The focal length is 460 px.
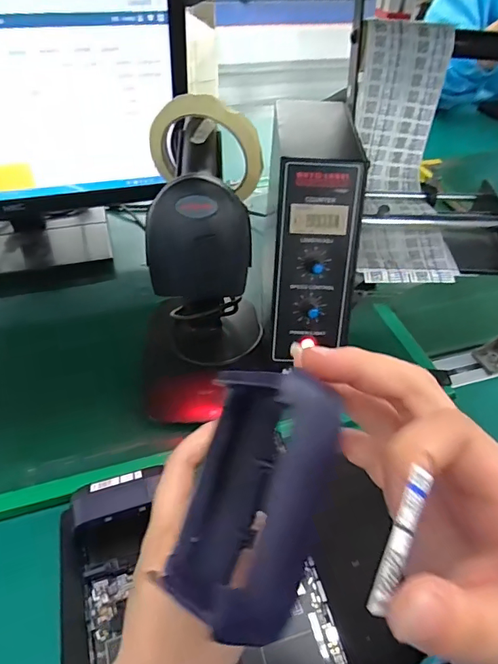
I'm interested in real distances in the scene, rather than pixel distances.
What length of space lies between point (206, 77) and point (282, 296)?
1.120 metres

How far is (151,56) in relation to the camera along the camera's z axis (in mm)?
474

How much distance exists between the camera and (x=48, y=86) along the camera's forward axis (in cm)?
47.0

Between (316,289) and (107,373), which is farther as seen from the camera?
(107,373)

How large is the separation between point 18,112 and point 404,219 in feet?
1.359

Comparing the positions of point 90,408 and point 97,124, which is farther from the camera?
point 97,124

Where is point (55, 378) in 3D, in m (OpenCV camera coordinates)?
(-0.200, 0.048, 0.472)

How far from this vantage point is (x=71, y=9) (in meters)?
0.424

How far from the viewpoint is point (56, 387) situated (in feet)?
1.528

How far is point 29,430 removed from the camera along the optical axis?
0.432 metres

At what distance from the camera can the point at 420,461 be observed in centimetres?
13.0

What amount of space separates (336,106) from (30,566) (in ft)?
1.645

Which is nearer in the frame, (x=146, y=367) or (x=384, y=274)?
(x=384, y=274)

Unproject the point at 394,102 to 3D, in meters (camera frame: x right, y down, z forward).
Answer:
(0.138, -0.218, 0.434)

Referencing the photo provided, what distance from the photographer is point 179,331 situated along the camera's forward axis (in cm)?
49.2

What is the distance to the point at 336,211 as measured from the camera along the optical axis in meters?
0.377

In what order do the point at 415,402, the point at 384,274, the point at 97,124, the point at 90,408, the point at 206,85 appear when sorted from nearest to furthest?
the point at 415,402 < the point at 384,274 < the point at 90,408 < the point at 97,124 < the point at 206,85

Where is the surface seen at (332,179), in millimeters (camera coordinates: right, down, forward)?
(68, -125, 373)

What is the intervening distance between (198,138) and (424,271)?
22.2 centimetres

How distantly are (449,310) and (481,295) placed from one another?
0.070 meters

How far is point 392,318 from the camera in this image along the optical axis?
56.3 centimetres

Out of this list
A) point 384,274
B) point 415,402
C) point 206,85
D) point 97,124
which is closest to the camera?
point 415,402

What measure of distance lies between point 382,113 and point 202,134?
195 millimetres
